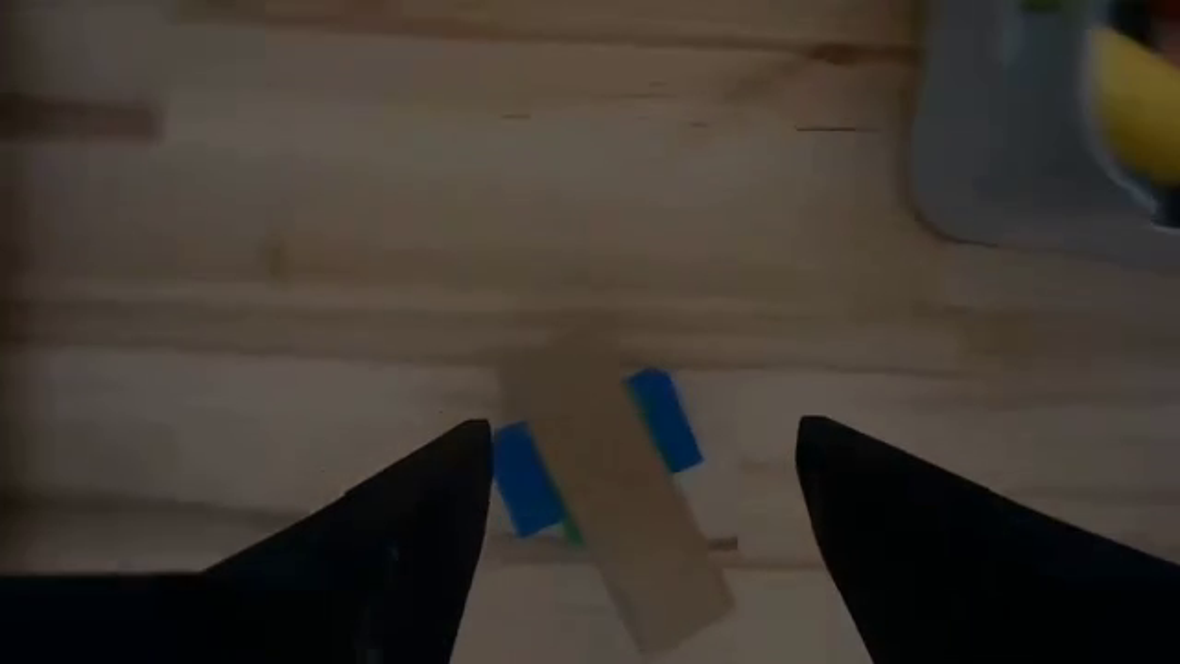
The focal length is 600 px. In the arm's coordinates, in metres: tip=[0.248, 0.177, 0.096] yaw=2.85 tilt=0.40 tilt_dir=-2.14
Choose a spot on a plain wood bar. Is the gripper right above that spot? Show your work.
Plain wood bar: at (618, 487)
Where the gripper would land: (622, 423)
Error right in the picture ≈ 0.000 m
Error up in the picture ≈ -0.016 m
Picture right, in the arm's axes = (cos(yaw), sin(yaw)) = (cos(2.85), sin(2.85)) = (-0.958, 0.287)
Picture up, in the arm's axes = (-sin(yaw), cos(yaw)) = (-0.287, -0.958)
Move = error right * picture right + error up * picture up = 0.000 * (-0.958, 0.287) + (-0.016) * (-0.287, -0.958) = (0.005, 0.015) m
Target = tip + move = (0.248, 0.177) + (0.005, 0.015) = (0.253, 0.192) m
Length of the move = sqrt(0.005^2 + 0.015^2) = 0.016 m
Lined up (within 0.02 m)? 0.016 < 0.02, so yes
